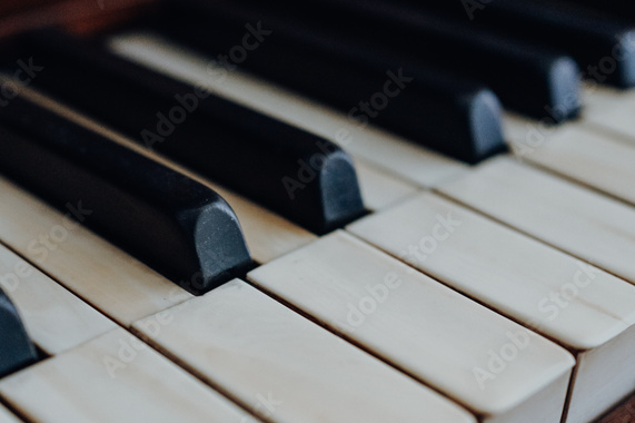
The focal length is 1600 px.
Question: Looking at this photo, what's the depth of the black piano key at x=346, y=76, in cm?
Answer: 30.2cm.

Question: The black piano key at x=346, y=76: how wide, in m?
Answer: 0.013m.

